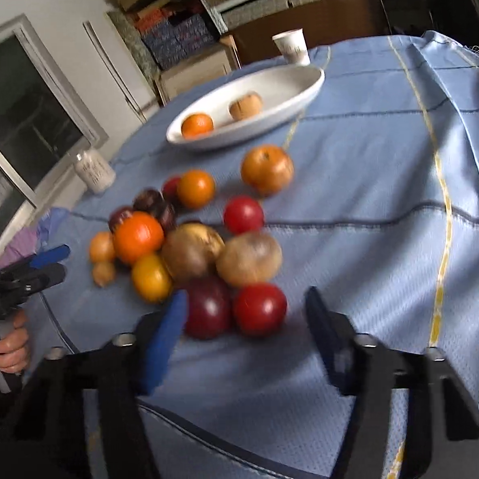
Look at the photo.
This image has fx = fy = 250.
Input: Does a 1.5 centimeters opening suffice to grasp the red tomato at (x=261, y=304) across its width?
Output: No
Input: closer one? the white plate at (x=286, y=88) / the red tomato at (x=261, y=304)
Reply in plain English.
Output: Between the red tomato at (x=261, y=304) and the white plate at (x=286, y=88), the nearer to the camera turns out to be the red tomato.
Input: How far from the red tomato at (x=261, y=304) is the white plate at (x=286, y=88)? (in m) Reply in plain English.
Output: A straight line from the white plate at (x=286, y=88) to the red tomato at (x=261, y=304) would be 0.375 meters long.
